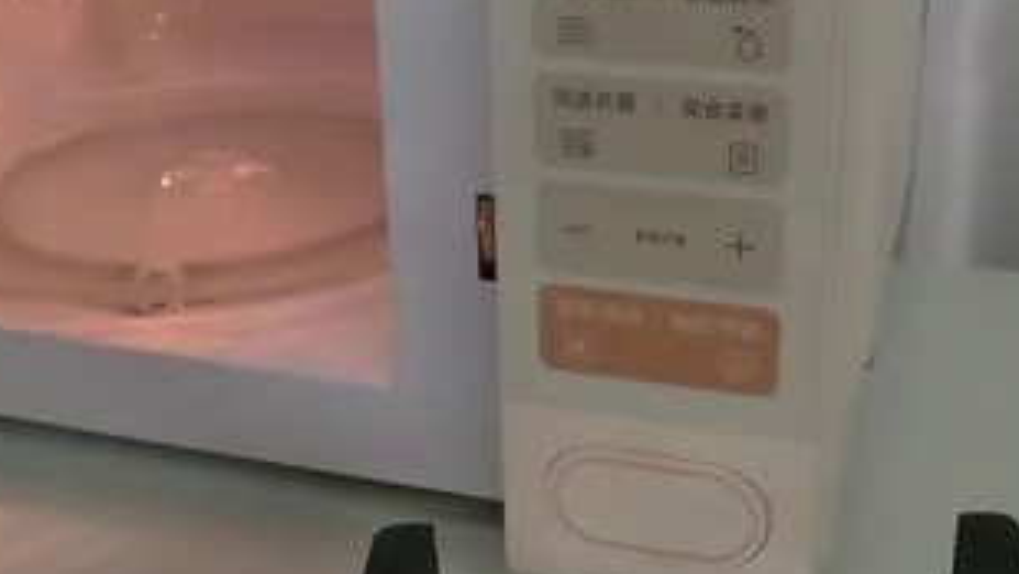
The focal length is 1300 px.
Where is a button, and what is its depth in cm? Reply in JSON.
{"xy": [661, 503], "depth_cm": 32.9}
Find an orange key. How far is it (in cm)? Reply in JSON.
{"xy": [654, 344], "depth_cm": 31.5}
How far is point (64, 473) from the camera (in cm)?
41.0
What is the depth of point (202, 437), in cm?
39.5
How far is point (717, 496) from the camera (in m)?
0.324
